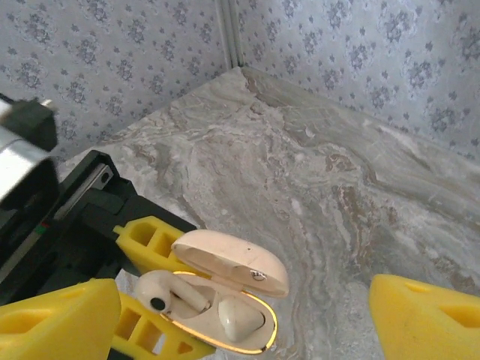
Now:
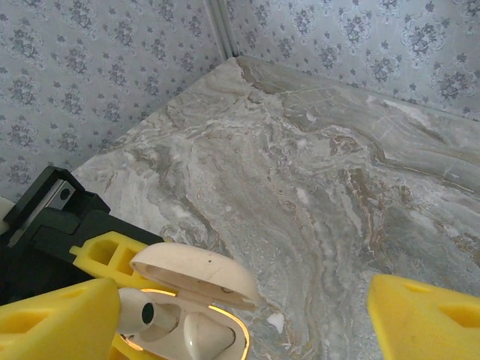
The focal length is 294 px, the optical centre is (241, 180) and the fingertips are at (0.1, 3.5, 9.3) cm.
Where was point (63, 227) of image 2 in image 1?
[108, 207]
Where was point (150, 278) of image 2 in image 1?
[185, 262]
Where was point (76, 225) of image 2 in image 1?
[119, 206]
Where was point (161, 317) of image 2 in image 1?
[195, 297]
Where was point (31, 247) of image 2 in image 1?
[78, 222]
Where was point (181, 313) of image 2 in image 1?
[215, 295]
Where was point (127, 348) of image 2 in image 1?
[163, 323]
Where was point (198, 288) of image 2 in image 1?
[231, 274]
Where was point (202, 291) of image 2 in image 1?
[234, 277]
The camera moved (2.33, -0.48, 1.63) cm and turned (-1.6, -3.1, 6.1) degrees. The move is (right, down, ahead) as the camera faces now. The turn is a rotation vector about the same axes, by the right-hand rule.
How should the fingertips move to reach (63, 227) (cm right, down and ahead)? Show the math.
In image 1: (108, 207)
Lens distortion: small
With the camera's turn undone = (108, 207) rotated by (1.6, 3.1, -6.1) degrees = (130, 211)
Shift in x = 130 − 63 = 67 px
Pixels from centre = 130 − 241 = -111 px
Depth = (focal length × move right − pixels from centre × move ahead) ÷ shift = (294 × 2.33 − (-111) × 1.63) ÷ 67 = (685.02 − (-180.93)) ÷ 67 = 865.95 ÷ 67 = 12.9 cm
Right of the camera = (x − centre x) × depth ÷ focal length = (63 − 241) × 12.9 ÷ 294 = -7.8 cm
Down from the camera = (y − centre y) × depth ÷ focal length = (227 − 180) × 12.9 ÷ 294 = 2.1 cm
From the fingertips = (right, down, depth) − fingertips = (-7.8, 2.1, 12.9) − (0.1, 3.5, 9.3) = (-7.9, -1.4, 3.6) cm
Between the fingers? no
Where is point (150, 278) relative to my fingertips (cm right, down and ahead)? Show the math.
In image 1: (185, 262)
Lens distortion: small
With the camera's turn undone = (185, 262) rotated by (1.6, 3.1, -6.1) degrees = (210, 257)
Shift in x = 210 − 150 = 60 px
Pixels from centre = 210 − 241 = -31 px
Depth = (focal length × move right − pixels from centre × move ahead) ÷ shift = (294 × 2.33 − (-31) × 1.63) ÷ 60 = (685.02 − (-50.53)) ÷ 60 = 735.55 ÷ 60 = 12.3 cm
Right of the camera = (x − centre x) × depth ÷ focal length = (150 − 241) × 12.3 ÷ 294 = -3.8 cm
Down from the camera = (y − centre y) × depth ÷ focal length = (278 − 180) × 12.3 ÷ 294 = 4.1 cm
From the fingertips = (right, down, depth) − fingertips = (-3.8, 4.1, 12.3) − (0.1, 3.5, 9.3) = (-3.9, 0.6, 3.0) cm
Between the fingers? no
